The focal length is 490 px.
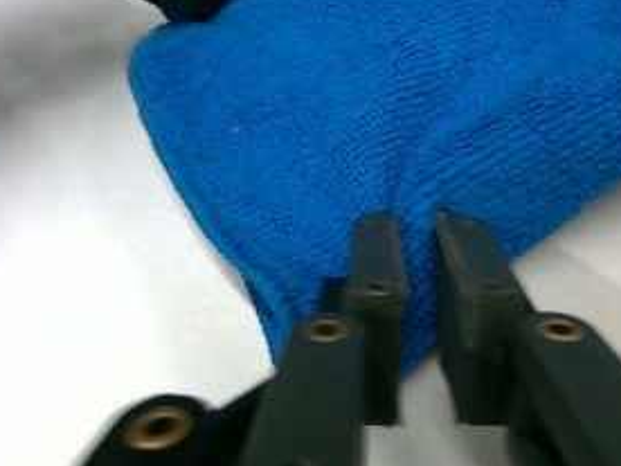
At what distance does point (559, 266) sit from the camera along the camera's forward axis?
10.2 centimetres

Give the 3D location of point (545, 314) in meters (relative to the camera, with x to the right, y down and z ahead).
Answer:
(0.033, 0.012, 0.066)

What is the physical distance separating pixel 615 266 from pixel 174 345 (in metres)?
0.107

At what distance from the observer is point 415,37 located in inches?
5.06

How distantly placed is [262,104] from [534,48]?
2.97 inches

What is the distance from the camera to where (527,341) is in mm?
62

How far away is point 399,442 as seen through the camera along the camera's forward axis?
3.96 inches

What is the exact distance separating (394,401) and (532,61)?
8.0 cm

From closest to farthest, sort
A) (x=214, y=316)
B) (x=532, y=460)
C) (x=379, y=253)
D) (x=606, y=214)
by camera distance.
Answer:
1. (x=532, y=460)
2. (x=379, y=253)
3. (x=606, y=214)
4. (x=214, y=316)

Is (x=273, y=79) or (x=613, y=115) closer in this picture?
(x=613, y=115)

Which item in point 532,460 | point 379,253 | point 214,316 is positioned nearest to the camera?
point 532,460

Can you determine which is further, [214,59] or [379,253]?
[214,59]

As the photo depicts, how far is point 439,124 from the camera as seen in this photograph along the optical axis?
0.353 feet

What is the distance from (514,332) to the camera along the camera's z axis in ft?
0.220

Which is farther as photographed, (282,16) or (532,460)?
(282,16)

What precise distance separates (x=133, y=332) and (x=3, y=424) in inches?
1.52

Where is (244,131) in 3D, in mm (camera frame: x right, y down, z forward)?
(-18, -29, 140)

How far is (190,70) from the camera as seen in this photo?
0.165 metres

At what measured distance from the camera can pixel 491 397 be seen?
71 millimetres

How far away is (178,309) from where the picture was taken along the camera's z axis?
0.441 feet

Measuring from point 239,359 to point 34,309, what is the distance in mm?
70

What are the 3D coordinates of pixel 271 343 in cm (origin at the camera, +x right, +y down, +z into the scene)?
(-0.7, 2.2, 9.8)
